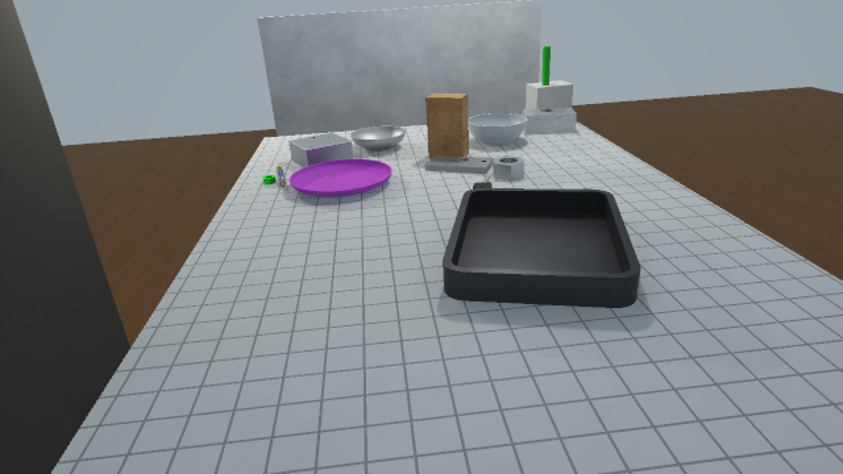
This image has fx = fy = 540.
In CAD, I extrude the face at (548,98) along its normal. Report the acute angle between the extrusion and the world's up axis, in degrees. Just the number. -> 90
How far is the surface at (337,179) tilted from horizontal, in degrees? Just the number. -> 0
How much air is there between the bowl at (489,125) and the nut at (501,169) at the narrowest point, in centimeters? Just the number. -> 10
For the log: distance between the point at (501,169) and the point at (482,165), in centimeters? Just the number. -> 4
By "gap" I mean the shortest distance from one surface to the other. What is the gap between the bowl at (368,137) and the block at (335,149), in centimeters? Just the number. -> 2
